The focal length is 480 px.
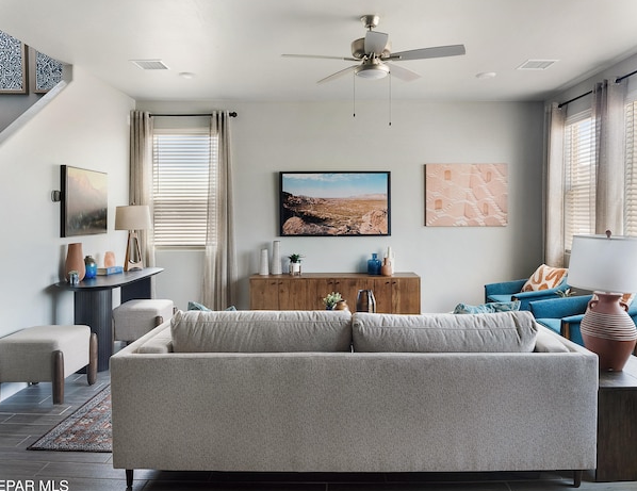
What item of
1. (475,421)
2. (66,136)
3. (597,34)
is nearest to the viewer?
(475,421)

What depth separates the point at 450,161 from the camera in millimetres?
5975

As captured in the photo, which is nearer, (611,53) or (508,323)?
(508,323)

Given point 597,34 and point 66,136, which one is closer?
point 597,34

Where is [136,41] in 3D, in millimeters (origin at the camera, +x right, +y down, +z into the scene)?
(-1475, -1662, 3927)

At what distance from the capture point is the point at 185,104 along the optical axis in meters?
6.00

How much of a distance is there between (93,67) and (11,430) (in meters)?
3.30

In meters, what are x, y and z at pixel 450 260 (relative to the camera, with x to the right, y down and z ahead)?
(1.66, 0.19, 6.04)

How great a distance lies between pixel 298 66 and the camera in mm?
4561

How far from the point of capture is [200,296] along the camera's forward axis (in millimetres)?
6026

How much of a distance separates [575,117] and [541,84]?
524 mm

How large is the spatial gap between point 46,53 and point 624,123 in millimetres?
5174

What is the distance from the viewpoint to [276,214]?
604 centimetres

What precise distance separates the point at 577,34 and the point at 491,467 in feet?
10.9

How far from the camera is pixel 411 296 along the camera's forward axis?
5.52 m

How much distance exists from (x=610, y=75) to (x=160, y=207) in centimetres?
515

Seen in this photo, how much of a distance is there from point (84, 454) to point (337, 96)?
14.7ft

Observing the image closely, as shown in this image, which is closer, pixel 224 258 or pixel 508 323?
pixel 508 323

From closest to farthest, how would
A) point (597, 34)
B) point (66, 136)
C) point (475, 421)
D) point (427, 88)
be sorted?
point (475, 421), point (597, 34), point (66, 136), point (427, 88)

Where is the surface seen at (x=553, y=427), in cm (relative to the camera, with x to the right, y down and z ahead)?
(108, 84, 220)

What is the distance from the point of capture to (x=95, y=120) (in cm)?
498

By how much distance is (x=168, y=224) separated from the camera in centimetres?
607

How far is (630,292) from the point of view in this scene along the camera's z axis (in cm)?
244
